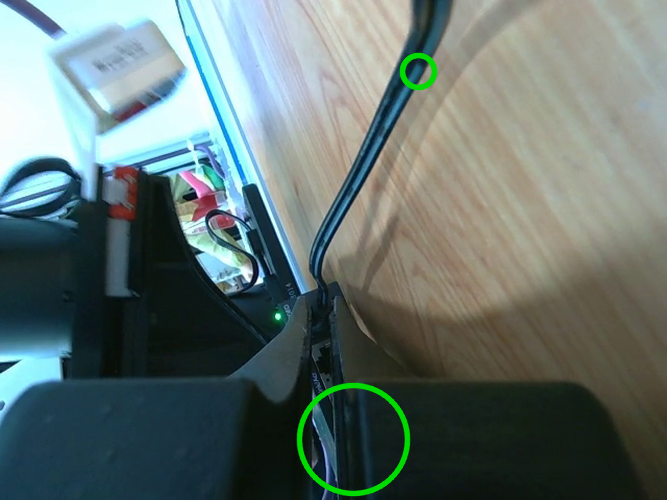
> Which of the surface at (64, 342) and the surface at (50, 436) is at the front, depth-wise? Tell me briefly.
It looks like the surface at (50, 436) is nearer.
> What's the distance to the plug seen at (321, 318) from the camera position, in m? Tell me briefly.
Looks like 0.135 m.
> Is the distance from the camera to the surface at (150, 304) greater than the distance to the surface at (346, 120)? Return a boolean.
true
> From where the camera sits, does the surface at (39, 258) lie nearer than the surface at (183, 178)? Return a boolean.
true
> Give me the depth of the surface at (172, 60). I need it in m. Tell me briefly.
It's about 0.163 m away.
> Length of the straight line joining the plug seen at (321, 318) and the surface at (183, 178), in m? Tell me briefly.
Straight line: 0.685 m.
